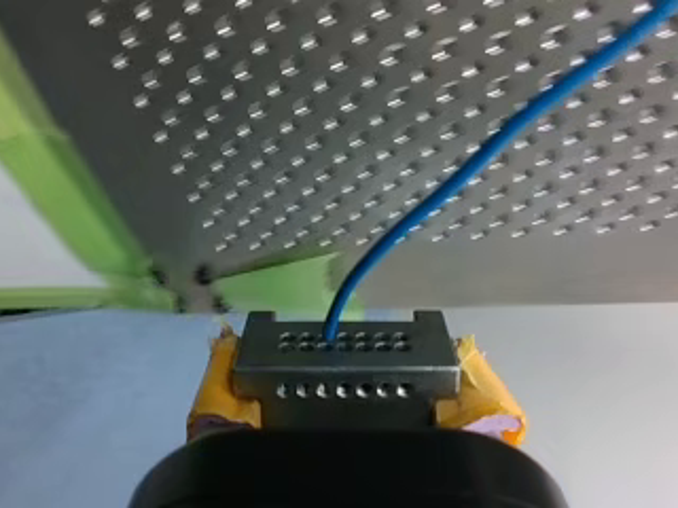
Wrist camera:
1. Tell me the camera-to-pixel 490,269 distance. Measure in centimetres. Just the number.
35.7
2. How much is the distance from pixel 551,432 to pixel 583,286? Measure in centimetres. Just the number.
26.8
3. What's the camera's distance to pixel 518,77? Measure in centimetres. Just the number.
25.8
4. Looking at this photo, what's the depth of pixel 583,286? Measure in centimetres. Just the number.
36.3
